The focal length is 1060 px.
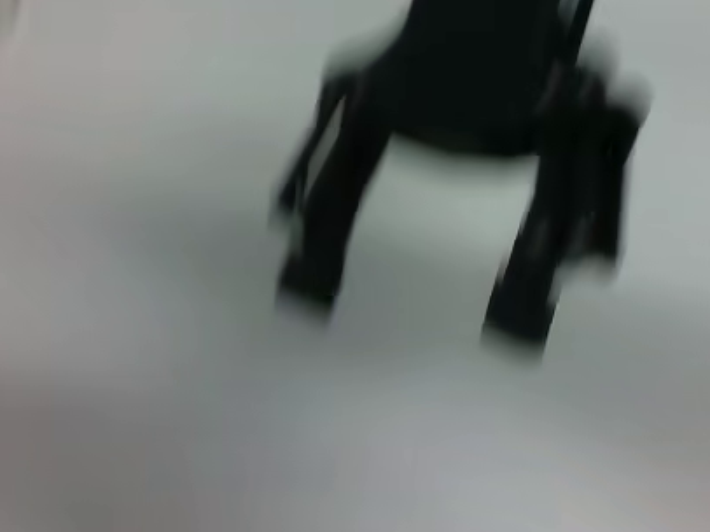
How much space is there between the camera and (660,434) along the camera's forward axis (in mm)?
420

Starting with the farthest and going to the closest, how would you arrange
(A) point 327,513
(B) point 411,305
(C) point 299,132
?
(C) point 299,132
(B) point 411,305
(A) point 327,513

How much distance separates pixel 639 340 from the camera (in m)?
0.457

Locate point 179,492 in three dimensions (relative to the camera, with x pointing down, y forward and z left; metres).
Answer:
(0.081, 0.383, 0.063)

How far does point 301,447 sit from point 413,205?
15.6cm

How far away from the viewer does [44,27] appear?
1.994ft

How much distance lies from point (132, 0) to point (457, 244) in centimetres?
27.5

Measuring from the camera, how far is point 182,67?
0.589 m

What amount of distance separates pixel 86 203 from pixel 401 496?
0.211 meters

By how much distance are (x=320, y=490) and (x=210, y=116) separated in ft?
0.789

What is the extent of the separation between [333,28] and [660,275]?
0.830 feet

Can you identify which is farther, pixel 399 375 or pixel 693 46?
pixel 693 46

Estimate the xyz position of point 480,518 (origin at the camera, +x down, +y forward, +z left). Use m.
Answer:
(0.090, 0.385, -0.044)

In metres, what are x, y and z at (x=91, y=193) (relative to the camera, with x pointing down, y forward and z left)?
(-0.035, 0.502, 0.125)

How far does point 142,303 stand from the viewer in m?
0.451

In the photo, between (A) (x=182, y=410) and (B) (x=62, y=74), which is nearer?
(A) (x=182, y=410)

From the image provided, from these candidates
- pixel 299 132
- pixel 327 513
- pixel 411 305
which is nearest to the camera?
pixel 327 513

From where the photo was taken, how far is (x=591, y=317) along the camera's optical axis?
46.5 cm

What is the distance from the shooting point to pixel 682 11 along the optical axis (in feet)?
2.207

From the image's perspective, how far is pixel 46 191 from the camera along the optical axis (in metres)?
0.501

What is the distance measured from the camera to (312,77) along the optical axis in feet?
1.933

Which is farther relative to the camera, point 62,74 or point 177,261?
point 62,74
